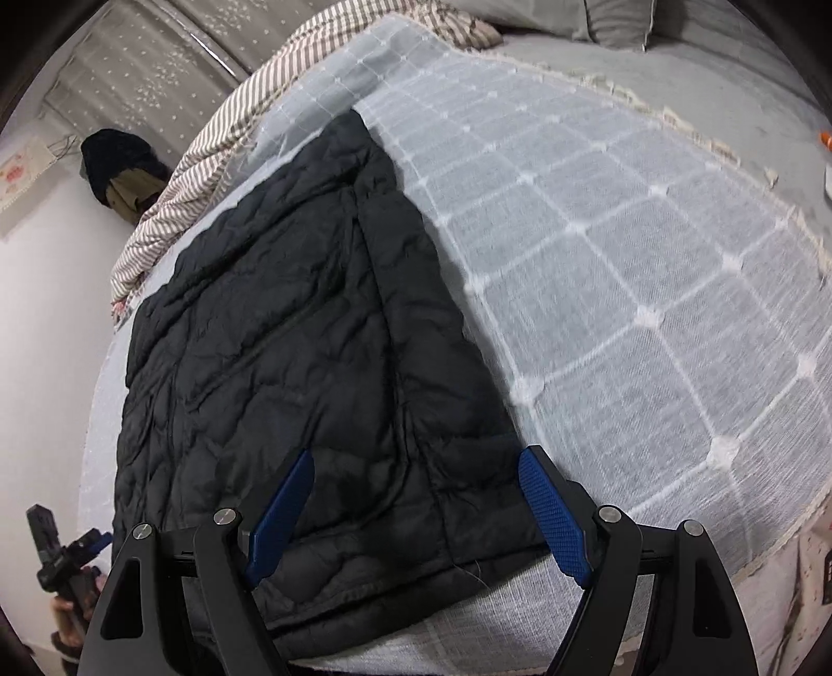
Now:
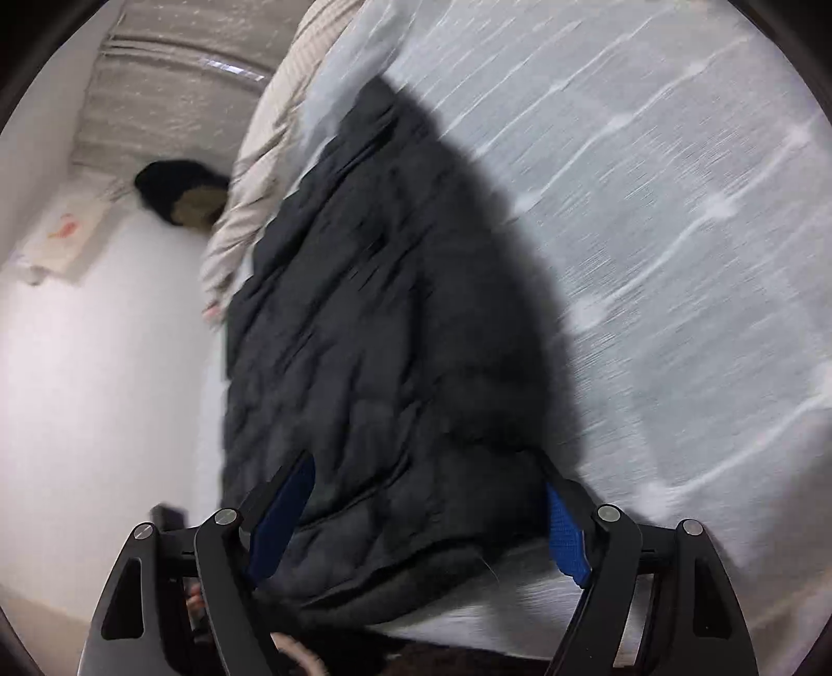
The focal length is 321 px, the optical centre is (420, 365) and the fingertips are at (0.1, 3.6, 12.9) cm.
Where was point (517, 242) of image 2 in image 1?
[470, 315]
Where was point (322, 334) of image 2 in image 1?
[261, 368]
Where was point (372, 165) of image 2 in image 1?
[332, 202]
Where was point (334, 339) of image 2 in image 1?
[277, 378]
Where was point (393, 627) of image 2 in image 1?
[328, 660]
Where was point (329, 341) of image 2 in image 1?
[271, 378]
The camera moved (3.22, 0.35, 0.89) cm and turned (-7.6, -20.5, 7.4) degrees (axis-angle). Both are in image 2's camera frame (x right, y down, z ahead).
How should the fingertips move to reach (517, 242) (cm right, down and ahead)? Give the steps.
In image 1: (470, 315)
Lens distortion: too large to triangulate
Depth by eye ≈ 13.7 cm
Right of the camera ≈ 4.5 cm
Down from the camera ≈ -5.8 cm
Offset = (right, down, depth) - fingertips = (4.5, -5.8, 13.7) - (0.1, 3.6, 12.9) = (4.4, -9.4, 0.8) cm
Between the fingers? no
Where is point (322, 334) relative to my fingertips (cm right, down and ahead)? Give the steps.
In image 1: (261, 368)
Lens distortion: too large to triangulate
Depth by eye ≈ 20.2 cm
Right of the camera ≈ -6.4 cm
Down from the camera ≈ -2.1 cm
Offset = (right, down, depth) - fingertips = (-6.4, -2.1, 20.2) - (0.1, 3.6, 12.9) = (-6.5, -5.7, 7.3) cm
Between the fingers? no
